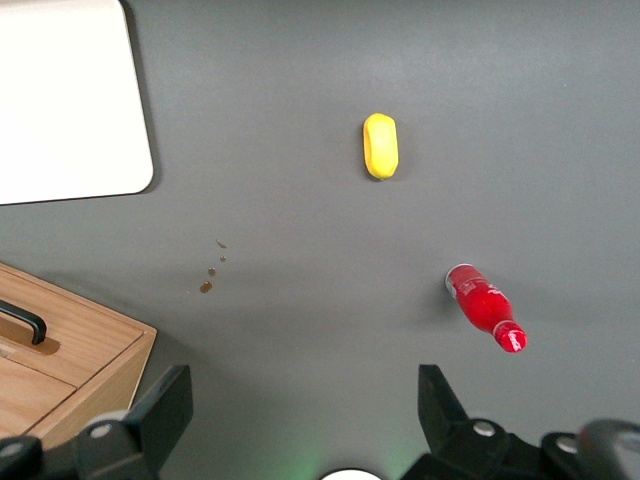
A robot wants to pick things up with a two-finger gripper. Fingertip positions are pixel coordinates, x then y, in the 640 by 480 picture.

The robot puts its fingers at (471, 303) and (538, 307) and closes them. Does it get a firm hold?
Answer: No

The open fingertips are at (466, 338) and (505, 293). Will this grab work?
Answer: No

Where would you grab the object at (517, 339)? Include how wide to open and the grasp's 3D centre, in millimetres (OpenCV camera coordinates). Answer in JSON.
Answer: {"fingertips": [[481, 338], [518, 310]], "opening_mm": 50, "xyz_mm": [189, 91, 415]}

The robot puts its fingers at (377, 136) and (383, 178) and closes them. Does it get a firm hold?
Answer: No

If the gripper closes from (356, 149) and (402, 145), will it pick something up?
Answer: Yes

